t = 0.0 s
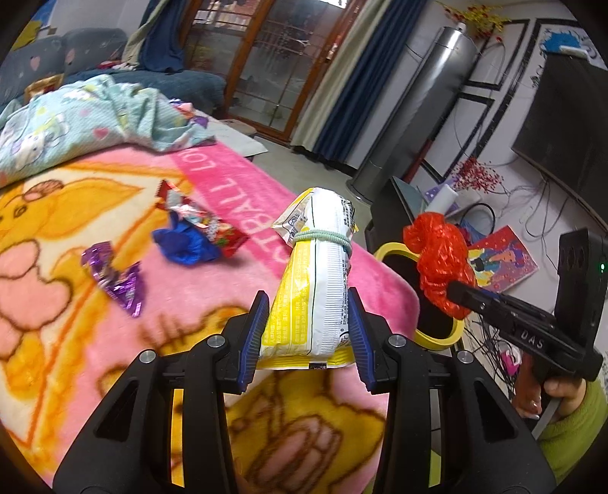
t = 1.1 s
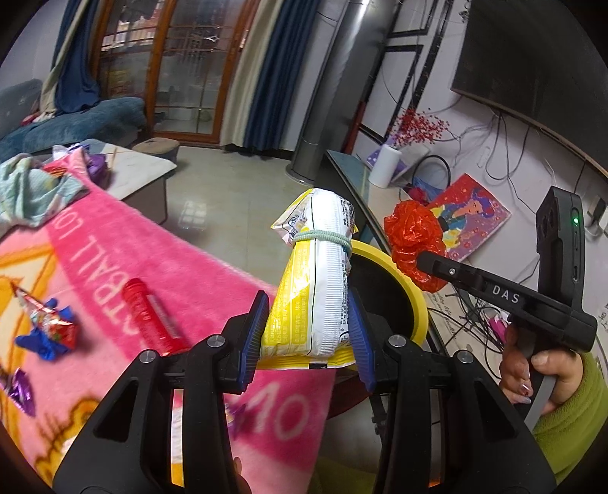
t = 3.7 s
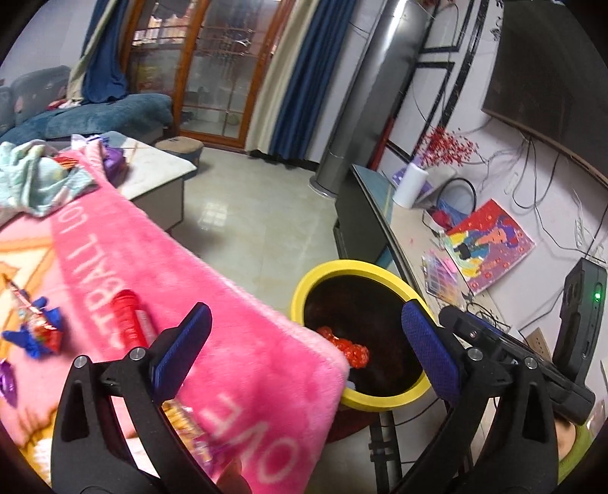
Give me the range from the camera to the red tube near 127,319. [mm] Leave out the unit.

150

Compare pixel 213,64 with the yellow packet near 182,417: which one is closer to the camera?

yellow packet near 182,417

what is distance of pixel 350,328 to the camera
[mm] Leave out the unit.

509

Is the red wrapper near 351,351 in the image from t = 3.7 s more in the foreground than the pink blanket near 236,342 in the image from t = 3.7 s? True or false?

False

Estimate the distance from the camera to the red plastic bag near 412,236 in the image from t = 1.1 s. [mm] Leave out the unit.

192

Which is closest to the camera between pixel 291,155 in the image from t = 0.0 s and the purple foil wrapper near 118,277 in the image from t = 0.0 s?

purple foil wrapper near 118,277 in the image from t = 0.0 s

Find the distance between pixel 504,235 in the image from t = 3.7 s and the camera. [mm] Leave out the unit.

605

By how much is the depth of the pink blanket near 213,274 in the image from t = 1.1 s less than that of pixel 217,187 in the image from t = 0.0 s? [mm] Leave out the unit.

67

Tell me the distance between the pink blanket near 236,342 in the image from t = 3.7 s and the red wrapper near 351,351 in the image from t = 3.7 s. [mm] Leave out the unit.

325

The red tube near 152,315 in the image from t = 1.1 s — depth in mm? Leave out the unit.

169

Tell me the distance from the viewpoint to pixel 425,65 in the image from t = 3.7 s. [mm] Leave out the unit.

1195

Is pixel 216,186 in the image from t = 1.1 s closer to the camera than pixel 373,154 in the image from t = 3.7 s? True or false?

True

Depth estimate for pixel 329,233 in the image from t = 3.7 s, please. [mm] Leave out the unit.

1440

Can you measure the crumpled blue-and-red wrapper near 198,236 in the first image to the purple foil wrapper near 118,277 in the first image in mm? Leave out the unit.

89

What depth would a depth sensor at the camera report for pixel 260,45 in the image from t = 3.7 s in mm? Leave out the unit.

1548

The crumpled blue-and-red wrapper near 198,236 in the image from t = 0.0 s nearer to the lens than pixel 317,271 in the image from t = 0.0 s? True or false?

False

